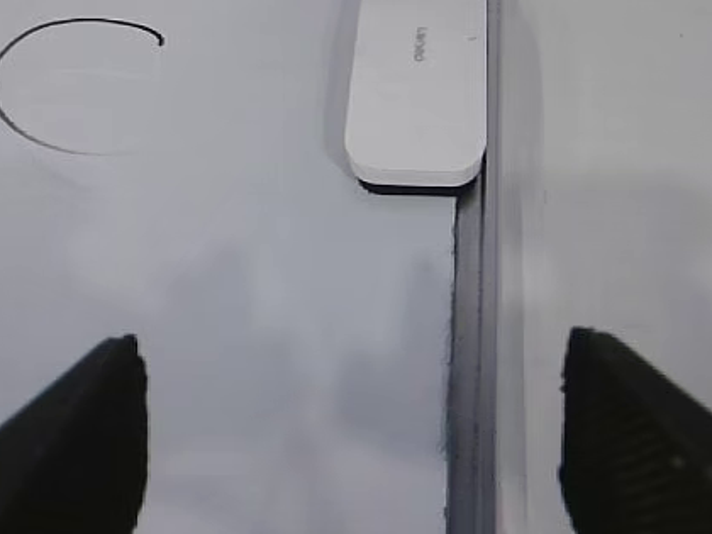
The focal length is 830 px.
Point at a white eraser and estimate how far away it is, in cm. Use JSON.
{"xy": [416, 107], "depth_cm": 38.2}
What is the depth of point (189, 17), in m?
0.450
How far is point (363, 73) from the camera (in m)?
0.403
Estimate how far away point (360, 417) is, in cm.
31.5
